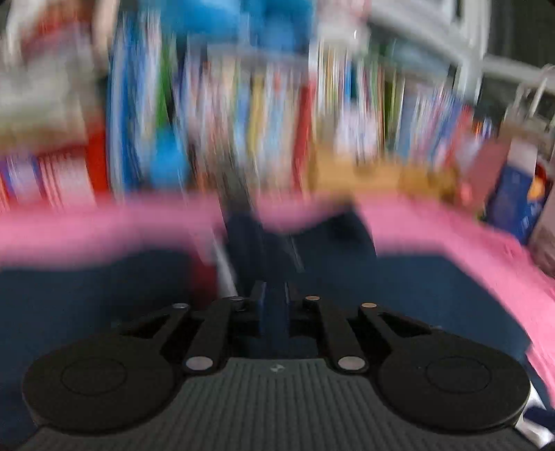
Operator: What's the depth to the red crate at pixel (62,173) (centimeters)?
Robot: The depth is 31.8 cm.
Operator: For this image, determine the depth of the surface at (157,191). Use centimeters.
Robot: The depth is 40.4 cm.
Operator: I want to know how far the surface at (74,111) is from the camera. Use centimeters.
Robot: The depth is 23.7 cm.
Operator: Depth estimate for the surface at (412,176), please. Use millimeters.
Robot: Roughly 573 mm.
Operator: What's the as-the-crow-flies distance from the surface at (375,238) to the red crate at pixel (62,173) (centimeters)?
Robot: Around 54.7 cm.
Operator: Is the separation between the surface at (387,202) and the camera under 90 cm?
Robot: yes
